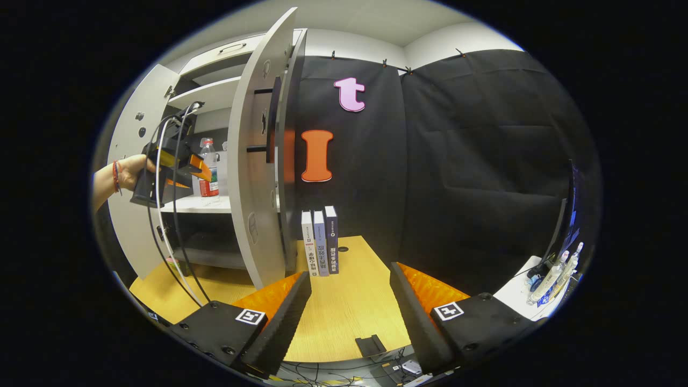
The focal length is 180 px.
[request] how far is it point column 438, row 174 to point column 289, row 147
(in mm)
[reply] 759
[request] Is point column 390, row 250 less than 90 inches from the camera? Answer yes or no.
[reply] Yes.
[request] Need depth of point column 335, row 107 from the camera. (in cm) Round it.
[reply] 84
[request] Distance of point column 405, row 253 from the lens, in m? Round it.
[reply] 1.03
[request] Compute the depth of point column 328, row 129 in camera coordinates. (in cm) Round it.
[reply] 86
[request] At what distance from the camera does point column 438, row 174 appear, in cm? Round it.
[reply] 83
